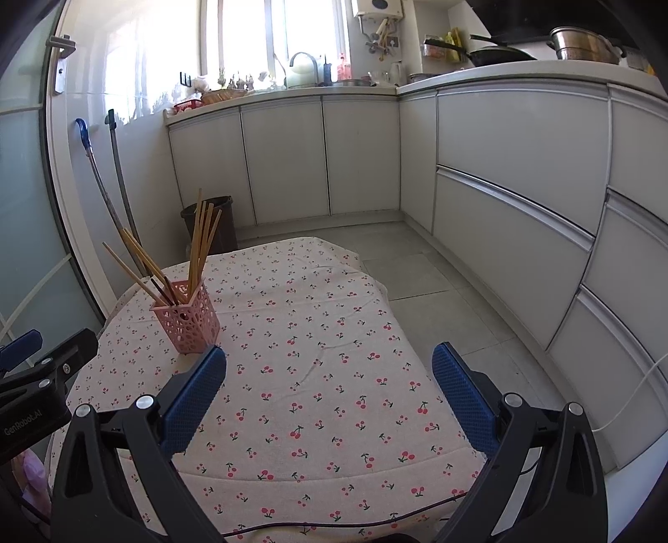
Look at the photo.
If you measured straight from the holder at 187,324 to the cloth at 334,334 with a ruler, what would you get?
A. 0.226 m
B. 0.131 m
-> A. 0.226 m
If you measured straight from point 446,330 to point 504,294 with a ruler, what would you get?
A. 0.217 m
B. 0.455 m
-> A. 0.217 m
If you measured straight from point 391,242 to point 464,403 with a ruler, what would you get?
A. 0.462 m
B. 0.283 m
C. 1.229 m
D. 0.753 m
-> C. 1.229 m
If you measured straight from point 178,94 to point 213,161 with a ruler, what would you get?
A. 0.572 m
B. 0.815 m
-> A. 0.572 m
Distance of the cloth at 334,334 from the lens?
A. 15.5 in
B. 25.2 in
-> A. 15.5 in
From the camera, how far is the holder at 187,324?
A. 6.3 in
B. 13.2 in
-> B. 13.2 in
